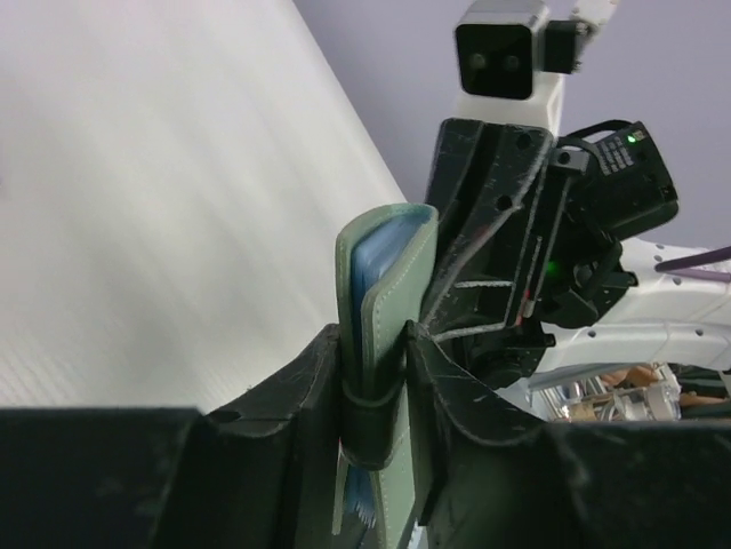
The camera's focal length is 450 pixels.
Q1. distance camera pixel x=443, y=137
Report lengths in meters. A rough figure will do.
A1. ~0.23 meters.

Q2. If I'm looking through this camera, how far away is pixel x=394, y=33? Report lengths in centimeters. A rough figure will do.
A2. ~67 centimeters.

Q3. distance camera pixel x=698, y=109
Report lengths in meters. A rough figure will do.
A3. ~0.59 meters.

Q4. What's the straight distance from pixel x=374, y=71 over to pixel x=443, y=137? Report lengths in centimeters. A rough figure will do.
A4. ~54 centimeters.

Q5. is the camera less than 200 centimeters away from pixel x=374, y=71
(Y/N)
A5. Y.

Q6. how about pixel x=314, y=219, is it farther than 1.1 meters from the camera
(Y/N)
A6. N.

